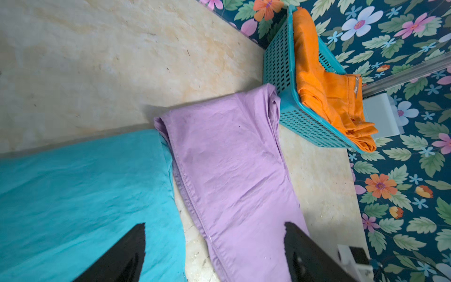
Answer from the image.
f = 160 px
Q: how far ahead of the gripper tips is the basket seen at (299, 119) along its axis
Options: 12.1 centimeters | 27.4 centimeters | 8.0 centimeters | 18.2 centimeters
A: 27.4 centimeters
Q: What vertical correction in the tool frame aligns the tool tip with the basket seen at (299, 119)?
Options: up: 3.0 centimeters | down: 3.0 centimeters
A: down: 3.0 centimeters
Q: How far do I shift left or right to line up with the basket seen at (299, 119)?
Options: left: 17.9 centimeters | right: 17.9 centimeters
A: right: 17.9 centimeters
